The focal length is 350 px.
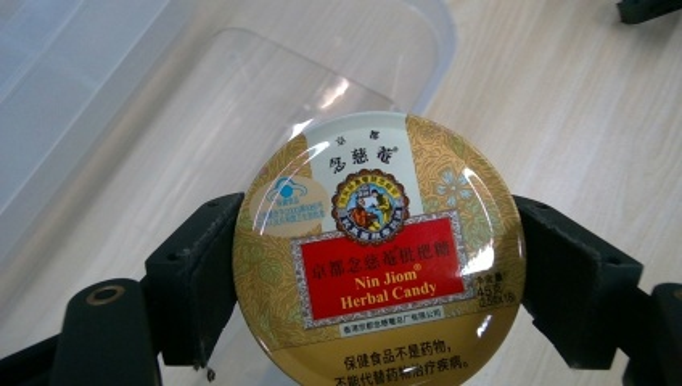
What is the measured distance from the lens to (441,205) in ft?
0.265

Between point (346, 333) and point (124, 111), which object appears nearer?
point (346, 333)

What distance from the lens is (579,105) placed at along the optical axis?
0.258 meters

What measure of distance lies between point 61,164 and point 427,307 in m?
0.291

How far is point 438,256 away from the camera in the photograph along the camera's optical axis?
0.262 feet

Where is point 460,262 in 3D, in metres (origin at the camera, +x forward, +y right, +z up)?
(0.080, 0.027, -0.016)

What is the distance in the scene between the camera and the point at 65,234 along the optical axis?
9.64 inches

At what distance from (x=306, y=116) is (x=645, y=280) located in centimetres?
25.7

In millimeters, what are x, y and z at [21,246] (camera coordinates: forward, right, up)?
(243, -224, -38)

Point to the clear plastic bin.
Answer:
(209, 97)

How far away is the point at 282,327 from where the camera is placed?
78 mm

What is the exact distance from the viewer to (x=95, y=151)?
10.14 inches

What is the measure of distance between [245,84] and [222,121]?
1.33 inches

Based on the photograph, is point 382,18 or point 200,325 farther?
point 382,18

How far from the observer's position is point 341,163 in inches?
3.20

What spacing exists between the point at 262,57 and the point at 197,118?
0.069 m

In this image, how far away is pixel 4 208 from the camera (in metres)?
0.250

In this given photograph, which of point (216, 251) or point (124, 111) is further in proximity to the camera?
point (124, 111)
